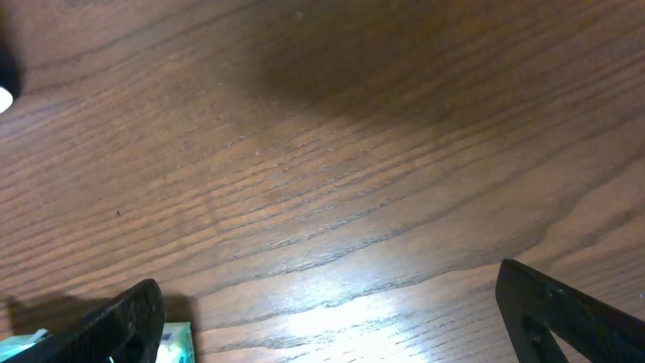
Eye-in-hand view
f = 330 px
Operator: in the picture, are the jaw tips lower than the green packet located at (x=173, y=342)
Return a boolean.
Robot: False.
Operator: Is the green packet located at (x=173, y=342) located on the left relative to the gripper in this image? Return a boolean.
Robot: True
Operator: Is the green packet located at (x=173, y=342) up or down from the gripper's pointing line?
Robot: Down.
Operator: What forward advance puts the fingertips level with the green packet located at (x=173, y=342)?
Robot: Roughly 2.1 in.
